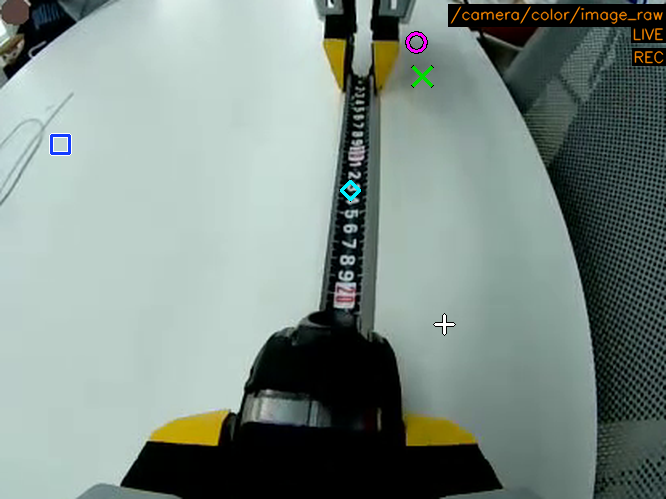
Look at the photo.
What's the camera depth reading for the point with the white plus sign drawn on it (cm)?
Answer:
Its depth is about 17.1 cm.
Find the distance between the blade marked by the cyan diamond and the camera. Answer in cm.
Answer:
The camera is 21.2 cm from the blade marked by the cyan diamond.
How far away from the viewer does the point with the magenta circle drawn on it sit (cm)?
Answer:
About 34.3 cm from the camera.
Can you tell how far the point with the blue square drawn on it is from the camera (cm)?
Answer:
I'd estimate 29.5 cm.
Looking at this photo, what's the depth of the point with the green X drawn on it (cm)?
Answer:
It's 29.8 cm away.
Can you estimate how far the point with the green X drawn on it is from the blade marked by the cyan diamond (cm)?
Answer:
Roughly 17.8 cm.
